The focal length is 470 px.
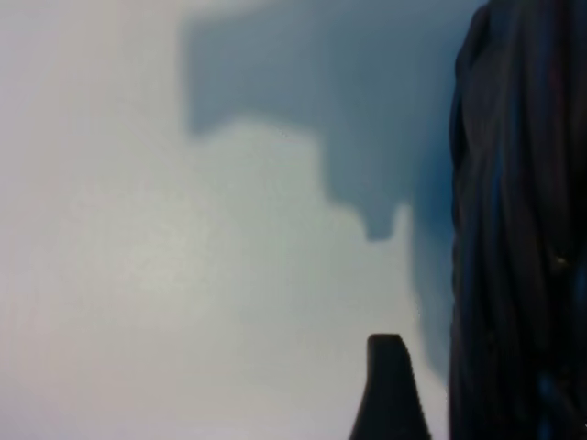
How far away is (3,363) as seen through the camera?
0.178 metres
